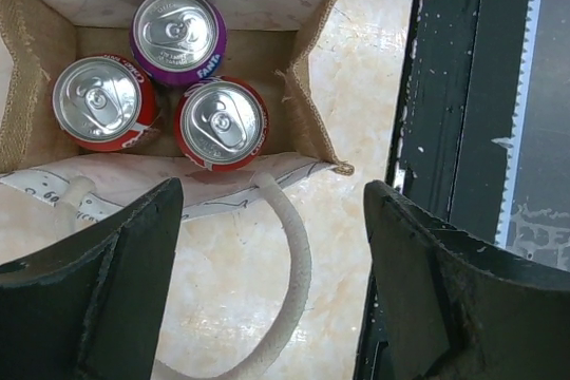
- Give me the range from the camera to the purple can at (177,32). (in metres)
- 0.26 metres
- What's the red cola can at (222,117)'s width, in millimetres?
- 60 millimetres
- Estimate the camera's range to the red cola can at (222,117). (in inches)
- 11 inches
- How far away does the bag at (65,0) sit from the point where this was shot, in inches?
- 11 inches
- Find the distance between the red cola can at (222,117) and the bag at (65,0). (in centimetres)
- 14 centimetres
